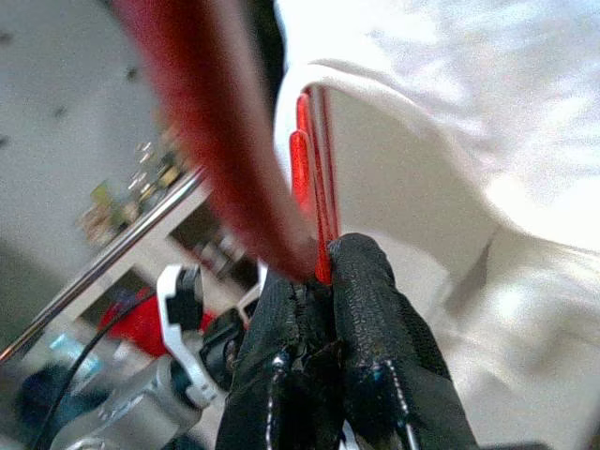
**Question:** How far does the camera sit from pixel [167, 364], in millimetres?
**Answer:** about 310 mm

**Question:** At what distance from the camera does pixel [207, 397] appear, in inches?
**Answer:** about 11.1 in

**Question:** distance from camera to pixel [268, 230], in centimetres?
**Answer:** about 8.7 cm

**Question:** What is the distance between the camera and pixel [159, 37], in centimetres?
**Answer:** about 6.5 cm

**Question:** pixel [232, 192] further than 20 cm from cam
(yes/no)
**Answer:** no

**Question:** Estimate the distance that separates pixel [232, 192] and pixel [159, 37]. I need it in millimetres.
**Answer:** about 33 mm

